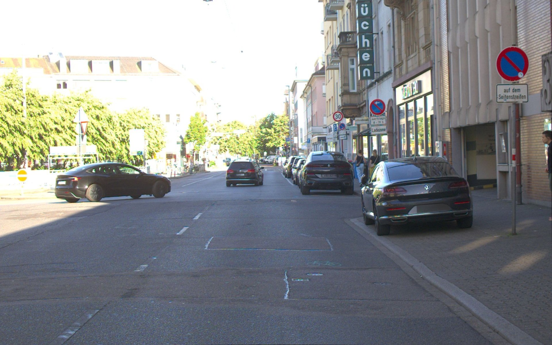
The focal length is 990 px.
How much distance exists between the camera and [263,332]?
875 centimetres

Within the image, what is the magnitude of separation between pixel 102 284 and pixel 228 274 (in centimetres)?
175

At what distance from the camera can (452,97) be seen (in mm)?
33544

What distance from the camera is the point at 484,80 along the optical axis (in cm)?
2866

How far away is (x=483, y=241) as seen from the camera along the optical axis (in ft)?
54.9

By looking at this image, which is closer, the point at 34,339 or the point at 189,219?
the point at 34,339

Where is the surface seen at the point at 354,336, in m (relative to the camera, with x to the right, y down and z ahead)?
(0.71, 1.45, 8.62)

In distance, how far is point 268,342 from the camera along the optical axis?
328 inches

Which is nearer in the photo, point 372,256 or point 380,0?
point 372,256

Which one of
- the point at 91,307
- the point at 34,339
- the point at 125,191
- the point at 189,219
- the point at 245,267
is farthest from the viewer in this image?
the point at 125,191

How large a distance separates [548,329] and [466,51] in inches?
921

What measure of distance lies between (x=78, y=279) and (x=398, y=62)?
120 feet

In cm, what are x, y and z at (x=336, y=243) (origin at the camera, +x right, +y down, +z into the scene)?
(113, 133, 1772)

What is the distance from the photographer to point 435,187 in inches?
703

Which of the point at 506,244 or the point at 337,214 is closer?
the point at 506,244

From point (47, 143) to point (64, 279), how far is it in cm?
6748

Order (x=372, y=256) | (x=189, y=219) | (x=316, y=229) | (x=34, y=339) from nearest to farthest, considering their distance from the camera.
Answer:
(x=34, y=339) → (x=372, y=256) → (x=316, y=229) → (x=189, y=219)

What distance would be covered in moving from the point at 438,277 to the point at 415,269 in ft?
3.26

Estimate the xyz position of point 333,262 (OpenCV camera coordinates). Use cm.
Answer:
(89, 139, 1479)

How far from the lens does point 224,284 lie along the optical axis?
12013 mm

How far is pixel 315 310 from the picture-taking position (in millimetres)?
10000

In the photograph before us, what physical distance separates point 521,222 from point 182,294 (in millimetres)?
10006

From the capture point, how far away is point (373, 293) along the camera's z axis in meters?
11.3
